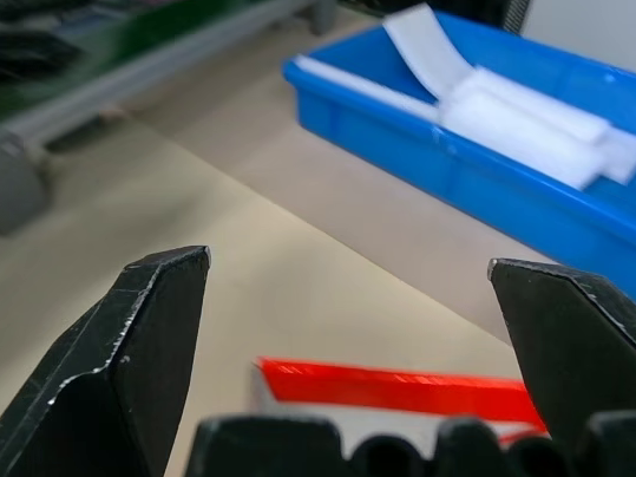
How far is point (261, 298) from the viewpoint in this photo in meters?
0.29

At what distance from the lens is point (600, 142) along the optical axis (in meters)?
0.39

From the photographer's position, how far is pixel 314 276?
0.30 metres

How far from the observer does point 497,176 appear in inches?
12.32

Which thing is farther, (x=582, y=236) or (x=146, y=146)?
(x=146, y=146)

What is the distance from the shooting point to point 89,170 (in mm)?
373

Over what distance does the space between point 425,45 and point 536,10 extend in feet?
0.93

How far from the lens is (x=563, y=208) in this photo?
0.952 ft

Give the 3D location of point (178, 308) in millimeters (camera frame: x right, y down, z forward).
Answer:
(-24, 12, 81)

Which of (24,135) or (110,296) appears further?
(24,135)

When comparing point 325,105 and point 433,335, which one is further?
point 325,105

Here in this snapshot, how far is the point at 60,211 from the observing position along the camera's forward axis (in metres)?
0.34

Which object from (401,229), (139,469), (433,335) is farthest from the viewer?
(401,229)

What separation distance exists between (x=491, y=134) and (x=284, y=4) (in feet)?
0.89

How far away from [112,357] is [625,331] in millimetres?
70

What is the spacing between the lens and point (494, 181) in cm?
31.6

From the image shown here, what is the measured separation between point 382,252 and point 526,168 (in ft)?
0.35

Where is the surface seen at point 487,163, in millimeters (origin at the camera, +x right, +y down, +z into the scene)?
(114, -50, 310)

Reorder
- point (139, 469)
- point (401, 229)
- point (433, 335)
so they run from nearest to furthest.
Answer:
point (139, 469) < point (433, 335) < point (401, 229)

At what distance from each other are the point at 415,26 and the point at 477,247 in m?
0.28

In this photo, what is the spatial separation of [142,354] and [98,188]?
1.091 ft

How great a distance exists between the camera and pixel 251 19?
1.515 feet

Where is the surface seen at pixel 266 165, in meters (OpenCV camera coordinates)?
(-0.043, -0.061, 0.390)
